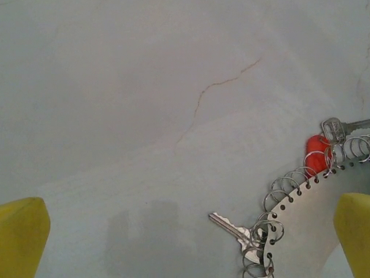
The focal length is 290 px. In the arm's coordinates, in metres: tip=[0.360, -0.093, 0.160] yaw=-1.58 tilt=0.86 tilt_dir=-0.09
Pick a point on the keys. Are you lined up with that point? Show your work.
Keys: at (234, 227)
Going straight down, the gripper lands at: (172, 220)
Error right in the image ≈ 0.049 m
Error up in the image ≈ -0.006 m
Image right, in the arm's axes = (cos(yaw), sin(yaw)) = (cos(-1.58), sin(-1.58)) = (-0.009, -1.000)
Image up, in the arm's axes = (-sin(yaw), cos(yaw)) = (1.000, -0.009)
Move = error right * image right + error up * image up = 0.049 * (-0.009, -1.000) + (-0.006) * (1.000, -0.009) = (-0.006, -0.049) m
Goal = tip + move = (0.360, -0.093) + (-0.006, -0.049) = (0.354, -0.142) m
Length of the move = sqrt((-0.006)^2 + (-0.049)^2) = 0.049 m
Lined up (within 0.02 m)? 0.049 >= 0.02, so no
